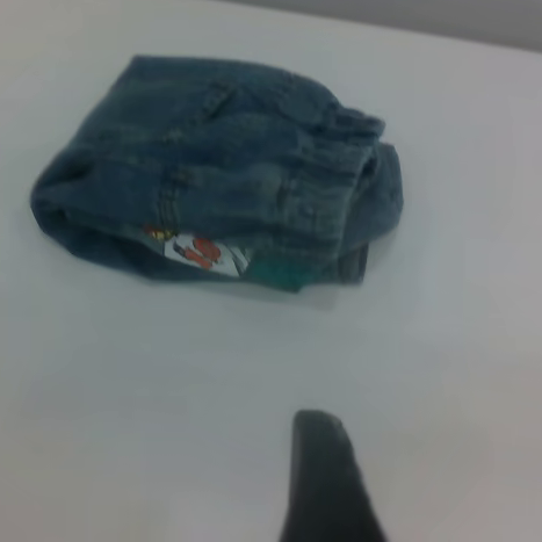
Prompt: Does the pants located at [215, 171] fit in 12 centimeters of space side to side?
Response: No.

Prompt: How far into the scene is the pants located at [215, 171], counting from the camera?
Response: 487 millimeters.

